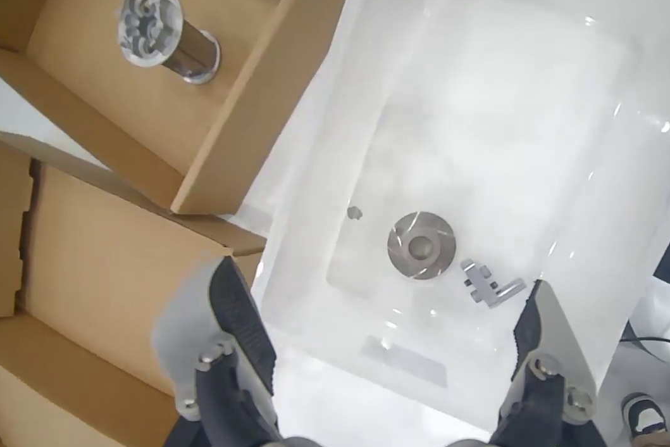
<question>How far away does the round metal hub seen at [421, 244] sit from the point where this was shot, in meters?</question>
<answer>around 0.240m</answer>
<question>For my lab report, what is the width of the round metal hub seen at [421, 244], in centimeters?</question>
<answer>around 5.4cm</answer>
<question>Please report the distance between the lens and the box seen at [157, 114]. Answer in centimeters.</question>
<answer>around 26.5cm</answer>
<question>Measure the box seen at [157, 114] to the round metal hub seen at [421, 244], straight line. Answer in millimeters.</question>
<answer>around 264mm</answer>
